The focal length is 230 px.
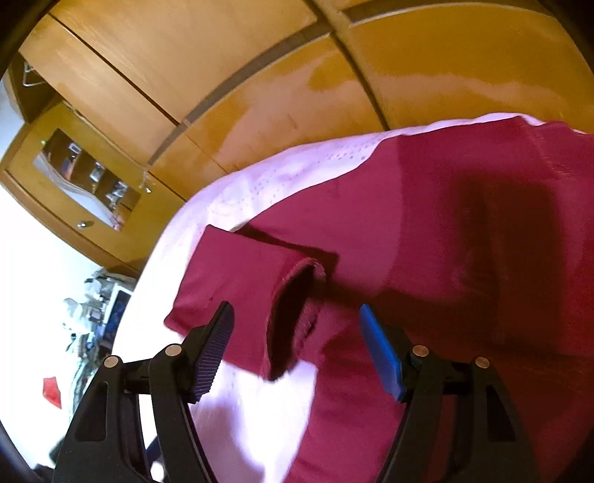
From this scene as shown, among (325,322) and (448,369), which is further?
(325,322)

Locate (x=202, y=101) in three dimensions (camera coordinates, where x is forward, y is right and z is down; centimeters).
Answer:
(32.8, -17.2, -26.5)

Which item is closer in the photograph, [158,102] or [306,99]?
[306,99]

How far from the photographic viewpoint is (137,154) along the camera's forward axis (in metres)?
0.567

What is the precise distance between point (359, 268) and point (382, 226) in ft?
0.125

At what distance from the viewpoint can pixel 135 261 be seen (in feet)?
5.667

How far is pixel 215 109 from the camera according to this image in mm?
343

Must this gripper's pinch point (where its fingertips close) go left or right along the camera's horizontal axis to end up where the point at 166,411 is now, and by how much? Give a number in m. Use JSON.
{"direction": "left", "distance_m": 0.039}

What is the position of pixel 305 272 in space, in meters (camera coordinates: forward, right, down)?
(0.165, 0.006, 0.019)

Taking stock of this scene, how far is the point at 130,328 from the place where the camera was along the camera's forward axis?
35.3 cm

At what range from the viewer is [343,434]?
0.317ft

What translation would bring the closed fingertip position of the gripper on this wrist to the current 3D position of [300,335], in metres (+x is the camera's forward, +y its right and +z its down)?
(0.022, 0.002, 0.026)

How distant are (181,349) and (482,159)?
228mm

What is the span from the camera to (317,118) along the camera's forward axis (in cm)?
30.5

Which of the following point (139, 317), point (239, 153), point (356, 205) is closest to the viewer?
point (356, 205)

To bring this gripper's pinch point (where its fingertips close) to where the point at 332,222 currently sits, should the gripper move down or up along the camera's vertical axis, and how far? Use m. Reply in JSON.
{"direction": "up", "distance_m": 0.057}

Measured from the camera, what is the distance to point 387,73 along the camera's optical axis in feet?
0.652

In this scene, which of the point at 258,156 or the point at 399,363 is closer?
the point at 399,363

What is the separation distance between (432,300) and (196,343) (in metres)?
0.127

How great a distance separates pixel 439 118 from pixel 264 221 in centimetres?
26.2

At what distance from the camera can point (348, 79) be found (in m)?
0.228

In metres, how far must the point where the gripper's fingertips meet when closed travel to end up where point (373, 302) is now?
0.049

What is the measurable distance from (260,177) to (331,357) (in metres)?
0.259

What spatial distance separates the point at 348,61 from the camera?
204mm

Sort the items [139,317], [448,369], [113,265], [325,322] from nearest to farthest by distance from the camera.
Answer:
[448,369] → [325,322] → [139,317] → [113,265]

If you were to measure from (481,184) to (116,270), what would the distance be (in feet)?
7.459

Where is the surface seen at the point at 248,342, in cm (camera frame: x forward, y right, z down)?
(16.8, -3.8, 7.6)
